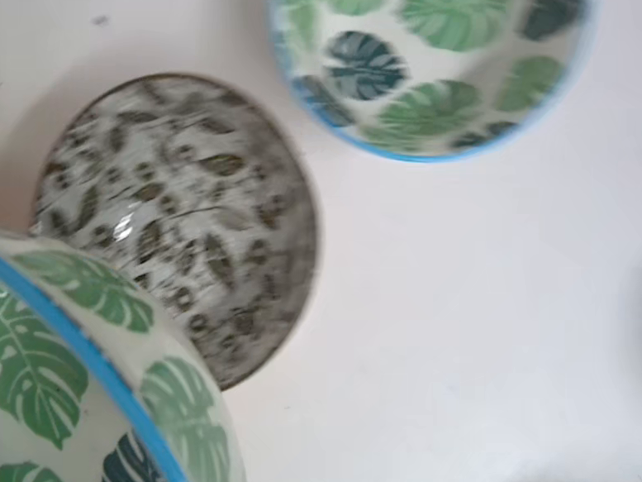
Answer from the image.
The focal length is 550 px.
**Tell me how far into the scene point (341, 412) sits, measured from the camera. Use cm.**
27.3 cm

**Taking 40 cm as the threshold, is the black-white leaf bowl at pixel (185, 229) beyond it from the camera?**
No

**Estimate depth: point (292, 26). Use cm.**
23.1 cm

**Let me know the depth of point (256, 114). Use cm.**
20.0 cm

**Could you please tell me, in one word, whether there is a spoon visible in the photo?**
No

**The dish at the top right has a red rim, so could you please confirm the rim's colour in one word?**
Blue

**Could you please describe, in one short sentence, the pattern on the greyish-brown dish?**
It has leaves and small round berry-like shapes.

